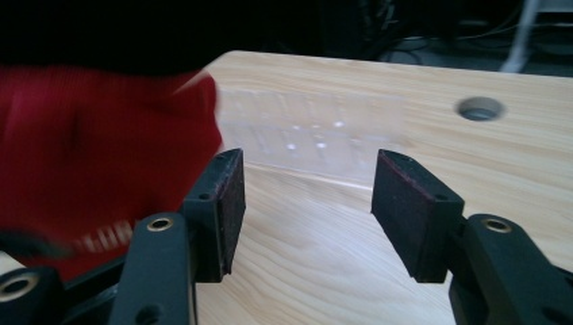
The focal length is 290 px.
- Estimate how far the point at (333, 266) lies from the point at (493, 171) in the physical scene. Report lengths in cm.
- About 18.2 cm apart.
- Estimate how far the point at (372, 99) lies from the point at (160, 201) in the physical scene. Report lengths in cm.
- About 24.6 cm apart.
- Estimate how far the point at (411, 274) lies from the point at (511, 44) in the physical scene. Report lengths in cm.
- About 189.4 cm apart.
